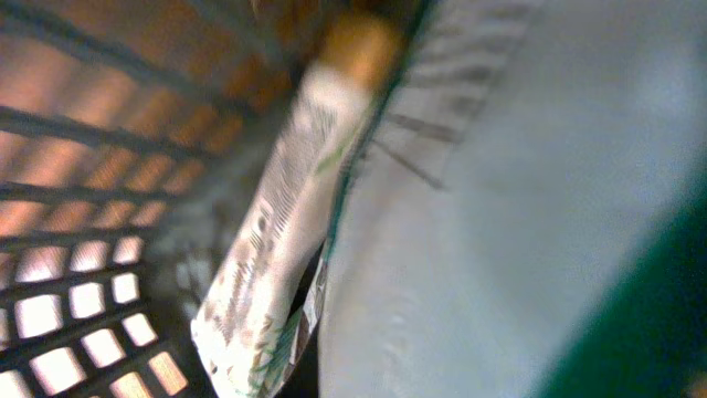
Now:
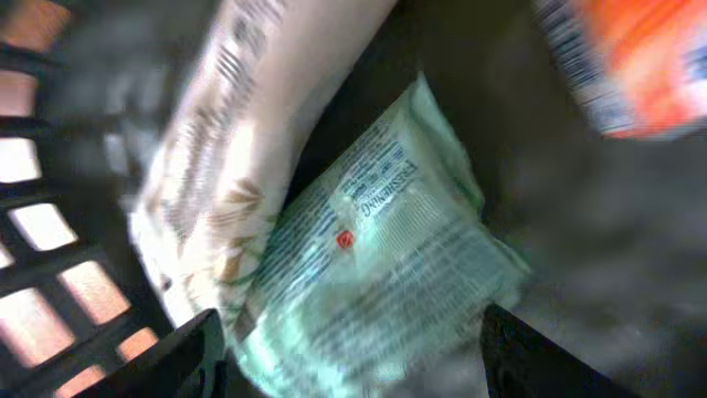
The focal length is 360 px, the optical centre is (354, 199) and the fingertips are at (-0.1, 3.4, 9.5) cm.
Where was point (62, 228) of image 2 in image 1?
[149, 330]
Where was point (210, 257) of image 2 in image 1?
[244, 354]
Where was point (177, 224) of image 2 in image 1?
[224, 333]
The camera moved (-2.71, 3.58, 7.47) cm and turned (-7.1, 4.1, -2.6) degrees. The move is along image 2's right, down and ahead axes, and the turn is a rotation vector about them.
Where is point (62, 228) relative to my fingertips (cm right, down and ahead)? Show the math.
Same point in image 1: (149, 330)
Lens distortion: small
With the camera's turn undone = (149, 330) rotated by (7.1, -4.1, 2.6) degrees = (117, 276)
Disparity in x = 117 − 62 = 55 px
Pixels from centre = 117 − 354 = -237 px
Depth = (focal length × move right − pixels from centre × move ahead) ÷ disparity = (360 × (-2.71) − (-237) × 7.47) ÷ 55 = (-975.6 − (-1770.39)) ÷ 55 = 794.79 ÷ 55 = 14.5 cm
Right of the camera ≈ -12.0 cm
Down from the camera ≈ 1.2 cm
From the fingertips = (right, down, depth) − fingertips = (-12.0, 1.2, 14.5) − (-0.1, 3.4, 9.5) = (-11.9, -2.2, 5.0) cm
Between the fingers? no
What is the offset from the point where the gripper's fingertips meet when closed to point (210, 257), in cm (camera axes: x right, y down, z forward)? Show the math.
Same point in image 1: (244, 354)
Lens distortion: small
With the camera's turn undone = (244, 354) rotated by (7.1, -4.1, 2.6) degrees = (215, 301)
Disparity in y = 301 − 257 = 44 px
Pixels from centre = 301 − 199 = 102 px
Depth = (focal length × move down − pixels from centre × move ahead) ÷ disparity = (360 × 3.58 − 102 × 7.47) ÷ 44 = (1288.8 − 761.94) ÷ 44 = 526.86 ÷ 44 = 12.0 cm
Right of the camera = (x − centre x) × depth ÷ focal length = (210 − 354) × 12.0 ÷ 360 = -4.8 cm
Down from the camera = (y − centre y) × depth ÷ focal length = (257 − 199) × 12.0 ÷ 360 = 1.9 cm
From the fingertips = (right, down, depth) − fingertips = (-4.8, 1.9, 12.0) − (-0.1, 3.4, 9.5) = (-4.7, -1.5, 2.5) cm
Between the fingers? no
